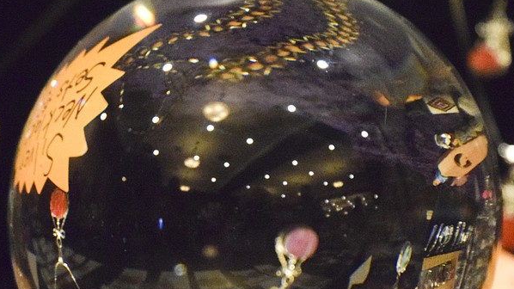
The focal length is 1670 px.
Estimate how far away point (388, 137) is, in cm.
49.6
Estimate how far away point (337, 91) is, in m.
0.494
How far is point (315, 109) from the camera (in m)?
0.490
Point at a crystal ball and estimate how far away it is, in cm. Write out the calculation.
Pixel: (253, 215)
Edge pixels: (20, 288), (486, 139)
Size in the image = sqrt((486 - 20)**2 + (288 - 139)**2) = 489 px
Actual size ~ 14.7 cm
Distance from the camera = focal length * actual size / size in the image = 1670 * 14.7 / 489 = 50.2 cm
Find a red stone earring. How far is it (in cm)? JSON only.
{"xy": [492, 36], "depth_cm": 71.6}
